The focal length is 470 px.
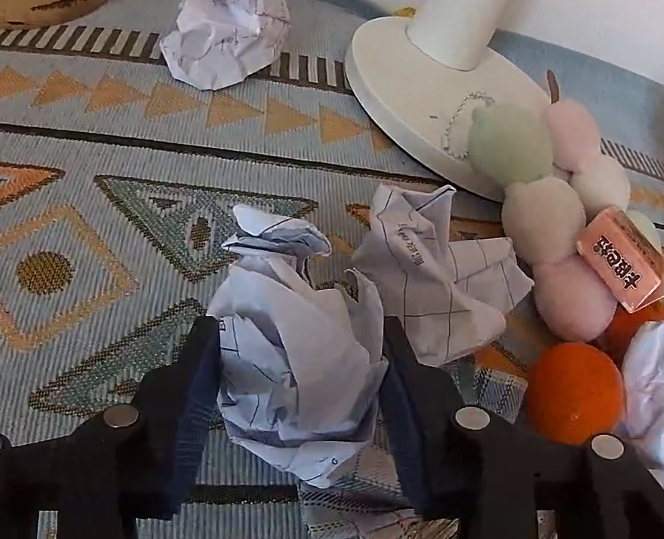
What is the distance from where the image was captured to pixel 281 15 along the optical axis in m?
0.191

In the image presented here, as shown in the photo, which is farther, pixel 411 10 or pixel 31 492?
pixel 411 10

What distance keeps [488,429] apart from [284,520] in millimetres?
69

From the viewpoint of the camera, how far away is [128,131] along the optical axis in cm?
17.1

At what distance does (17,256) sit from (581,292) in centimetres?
20.9

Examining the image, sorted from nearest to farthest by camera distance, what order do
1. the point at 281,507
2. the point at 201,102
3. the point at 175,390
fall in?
the point at 175,390
the point at 281,507
the point at 201,102

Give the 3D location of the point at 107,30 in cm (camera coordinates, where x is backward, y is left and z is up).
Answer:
(-20.1, 11.8, 12.4)

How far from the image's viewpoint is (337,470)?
11.8 centimetres

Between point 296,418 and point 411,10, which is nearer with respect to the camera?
point 296,418

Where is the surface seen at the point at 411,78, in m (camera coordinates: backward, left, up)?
(-0.231, -0.044, 0.101)

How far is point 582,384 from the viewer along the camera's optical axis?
5.52 inches

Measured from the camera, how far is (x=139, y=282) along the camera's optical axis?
0.140 metres

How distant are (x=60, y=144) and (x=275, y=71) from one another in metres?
0.117

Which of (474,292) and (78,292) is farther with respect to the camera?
(474,292)

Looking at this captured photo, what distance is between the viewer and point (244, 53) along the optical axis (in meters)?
0.190

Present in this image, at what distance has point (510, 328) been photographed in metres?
0.181

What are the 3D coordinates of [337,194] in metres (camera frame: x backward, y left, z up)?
(-0.190, -0.002, 0.031)

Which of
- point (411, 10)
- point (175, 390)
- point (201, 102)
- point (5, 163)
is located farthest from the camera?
point (411, 10)

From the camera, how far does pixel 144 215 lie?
0.153 metres

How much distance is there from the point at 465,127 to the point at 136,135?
6.18 inches

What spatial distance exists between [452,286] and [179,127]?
0.127m

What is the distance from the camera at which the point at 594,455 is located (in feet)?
0.232
